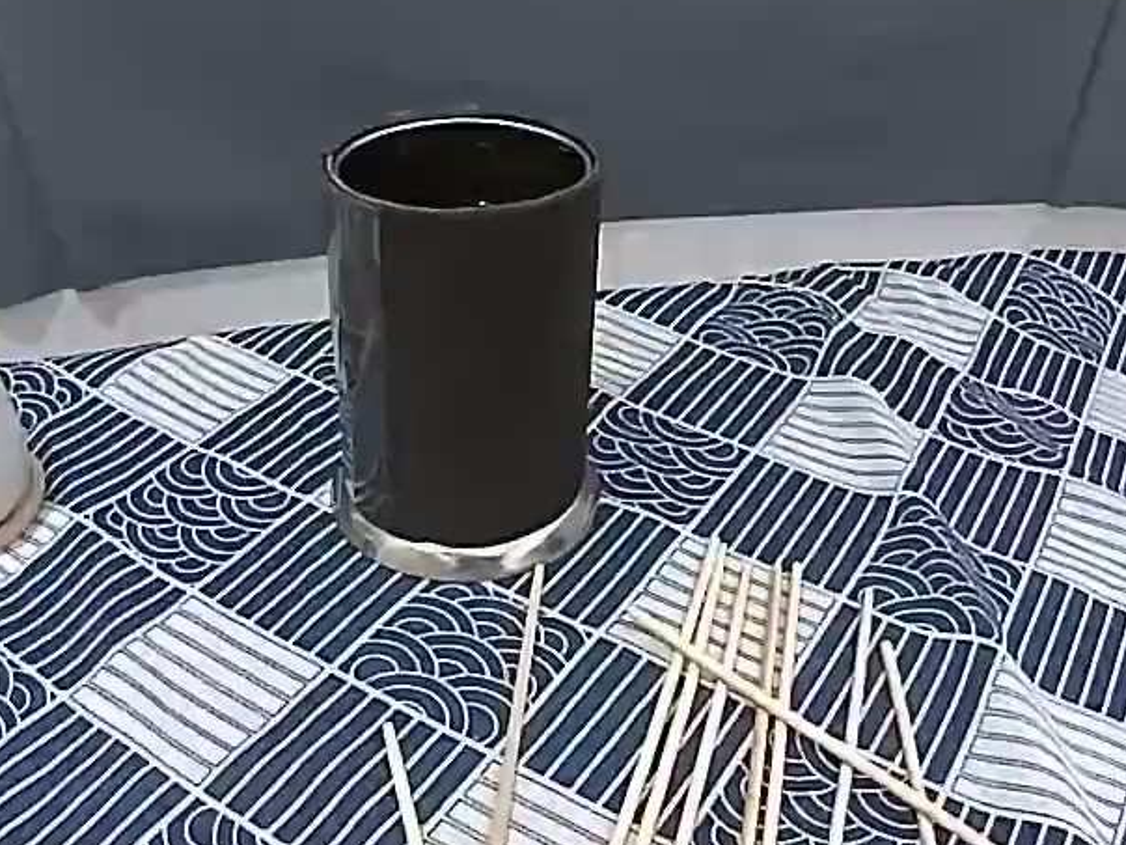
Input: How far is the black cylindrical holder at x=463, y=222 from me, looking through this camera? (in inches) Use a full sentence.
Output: The estimated depth of the black cylindrical holder at x=463, y=222 from the camera is 14.9 inches.
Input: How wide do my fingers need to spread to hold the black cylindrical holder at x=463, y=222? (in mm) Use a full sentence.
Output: The width of the black cylindrical holder at x=463, y=222 is 97 millimeters.
